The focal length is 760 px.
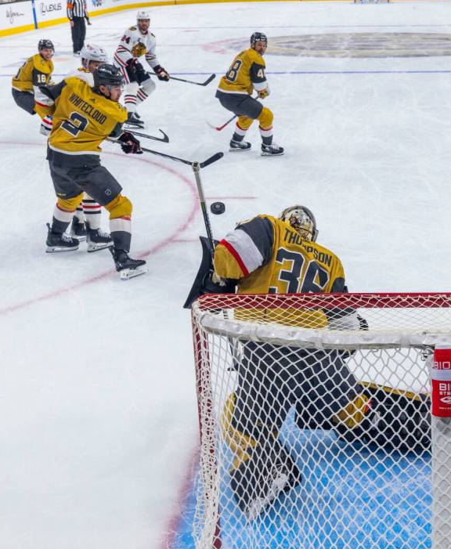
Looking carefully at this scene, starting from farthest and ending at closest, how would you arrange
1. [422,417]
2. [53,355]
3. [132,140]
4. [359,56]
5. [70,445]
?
[359,56] → [132,140] → [53,355] → [70,445] → [422,417]

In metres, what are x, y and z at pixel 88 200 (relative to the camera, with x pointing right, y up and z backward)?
(-0.83, 0.44, -4.61)

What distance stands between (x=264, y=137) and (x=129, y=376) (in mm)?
3814

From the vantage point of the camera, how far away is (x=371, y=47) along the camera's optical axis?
40.4 ft

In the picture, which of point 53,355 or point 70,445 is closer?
point 70,445

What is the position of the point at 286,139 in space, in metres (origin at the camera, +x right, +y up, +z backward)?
(0.58, 1.27, -7.19)

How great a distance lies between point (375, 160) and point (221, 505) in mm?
4626

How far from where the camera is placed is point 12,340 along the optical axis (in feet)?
11.8

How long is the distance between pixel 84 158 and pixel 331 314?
264 centimetres

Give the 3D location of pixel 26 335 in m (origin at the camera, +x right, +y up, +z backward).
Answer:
(-0.95, -0.29, -3.65)

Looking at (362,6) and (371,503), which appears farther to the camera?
(362,6)

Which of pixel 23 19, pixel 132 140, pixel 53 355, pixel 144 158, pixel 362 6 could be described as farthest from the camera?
pixel 362 6

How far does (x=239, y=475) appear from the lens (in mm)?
2341

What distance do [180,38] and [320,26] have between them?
3126mm

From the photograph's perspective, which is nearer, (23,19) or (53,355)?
(53,355)

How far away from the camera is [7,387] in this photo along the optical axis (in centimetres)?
318

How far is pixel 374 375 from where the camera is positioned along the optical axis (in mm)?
3036

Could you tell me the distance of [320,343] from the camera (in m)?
1.61

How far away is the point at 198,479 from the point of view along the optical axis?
2.50 meters

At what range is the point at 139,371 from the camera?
3.27 meters

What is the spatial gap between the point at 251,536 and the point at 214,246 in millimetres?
1885

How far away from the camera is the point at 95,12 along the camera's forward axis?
1886 cm

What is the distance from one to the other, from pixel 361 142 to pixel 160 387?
14.6 ft
